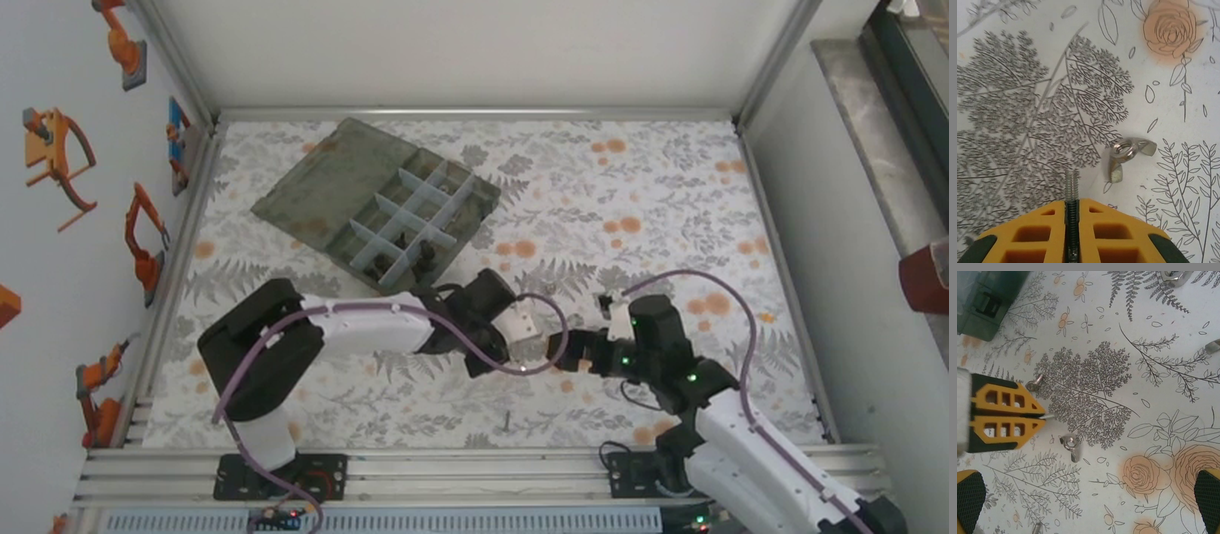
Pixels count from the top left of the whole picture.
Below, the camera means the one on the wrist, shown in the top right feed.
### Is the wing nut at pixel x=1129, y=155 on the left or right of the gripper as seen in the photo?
right

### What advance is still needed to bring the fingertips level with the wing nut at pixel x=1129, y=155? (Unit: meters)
0.02m

